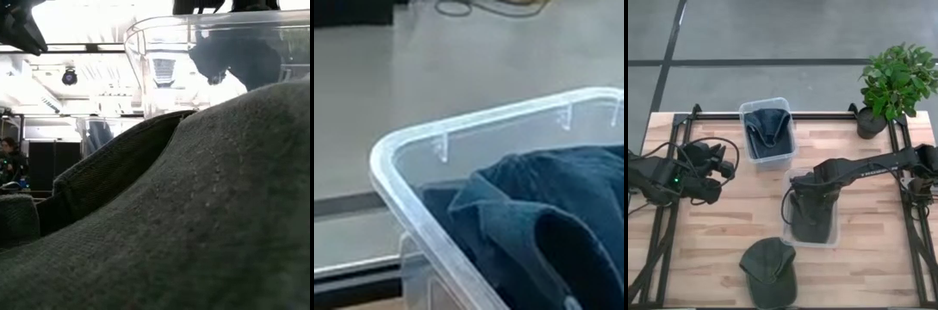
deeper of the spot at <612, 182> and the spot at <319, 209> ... the spot at <319, 209>
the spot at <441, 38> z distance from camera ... 2832 mm
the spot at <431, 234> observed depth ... 305 mm
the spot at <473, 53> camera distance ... 2763 mm
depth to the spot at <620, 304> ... 282 mm
